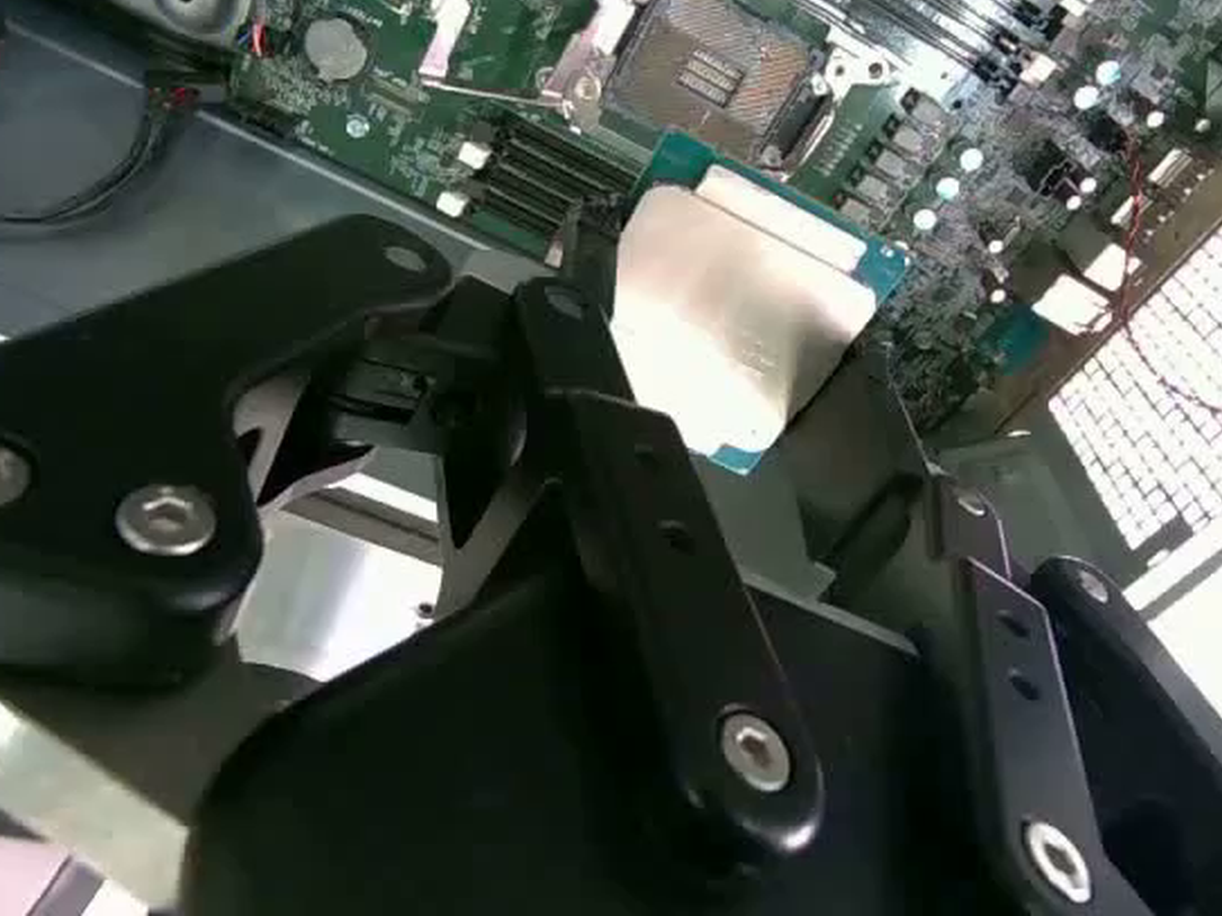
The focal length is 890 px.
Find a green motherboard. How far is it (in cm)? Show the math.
Position in the image: (930, 28)
Edges: (275, 130), (1207, 130)
Apparent span = 1207 - 275 = 932 px
True span: about 31.9 cm
Depth = focal length * true span / apparent span = 890 * 31.9 / 932 = 30.5 cm
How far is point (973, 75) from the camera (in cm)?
29.7
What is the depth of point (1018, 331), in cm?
34.8
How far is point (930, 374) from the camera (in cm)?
36.7
